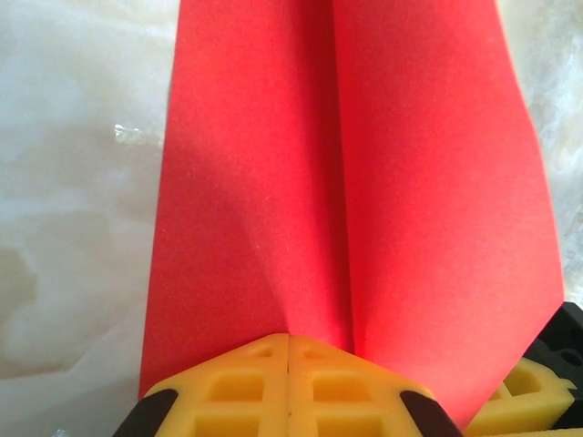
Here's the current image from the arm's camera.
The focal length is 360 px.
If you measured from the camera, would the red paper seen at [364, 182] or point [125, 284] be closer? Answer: point [125, 284]
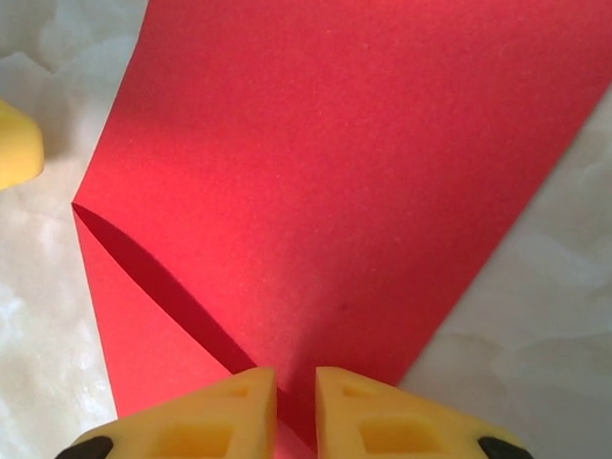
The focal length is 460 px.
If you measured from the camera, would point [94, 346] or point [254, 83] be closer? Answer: point [254, 83]
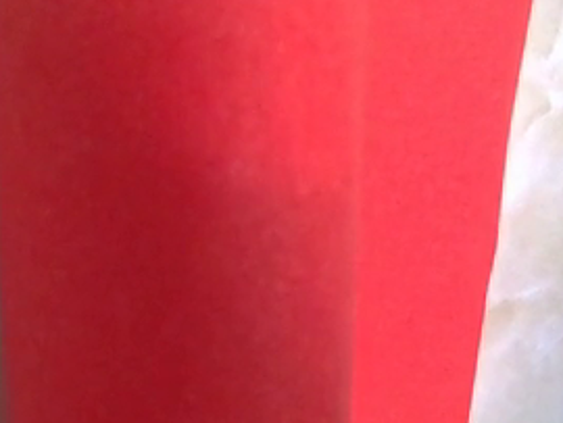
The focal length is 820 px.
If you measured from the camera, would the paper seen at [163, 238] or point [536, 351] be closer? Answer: the paper seen at [163, 238]
